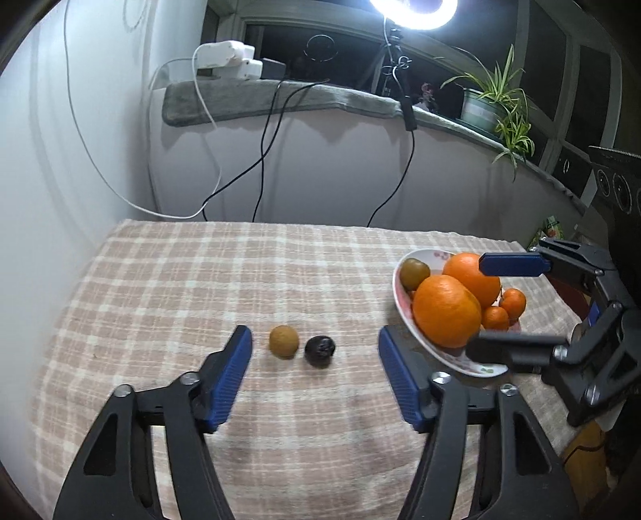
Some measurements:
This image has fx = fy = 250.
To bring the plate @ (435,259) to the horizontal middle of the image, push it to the left.
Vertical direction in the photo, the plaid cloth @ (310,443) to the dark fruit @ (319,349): up.
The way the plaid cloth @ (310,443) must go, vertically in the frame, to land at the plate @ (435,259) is up.
